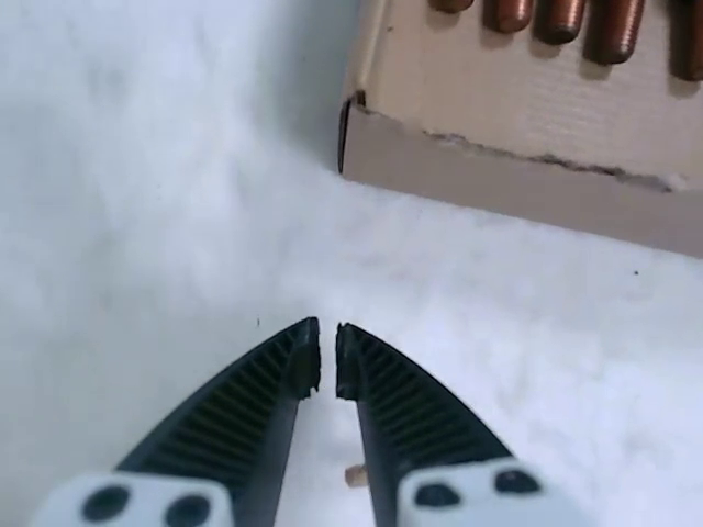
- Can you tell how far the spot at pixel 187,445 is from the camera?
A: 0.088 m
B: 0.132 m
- A
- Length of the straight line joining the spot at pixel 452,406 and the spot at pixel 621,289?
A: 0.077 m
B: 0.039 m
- A
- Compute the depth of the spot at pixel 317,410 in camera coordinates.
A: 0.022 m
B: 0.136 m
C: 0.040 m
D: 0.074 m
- B
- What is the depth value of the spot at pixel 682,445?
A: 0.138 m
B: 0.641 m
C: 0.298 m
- A
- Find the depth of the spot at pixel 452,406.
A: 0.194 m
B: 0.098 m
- B
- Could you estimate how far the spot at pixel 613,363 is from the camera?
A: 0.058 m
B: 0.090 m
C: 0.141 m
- C
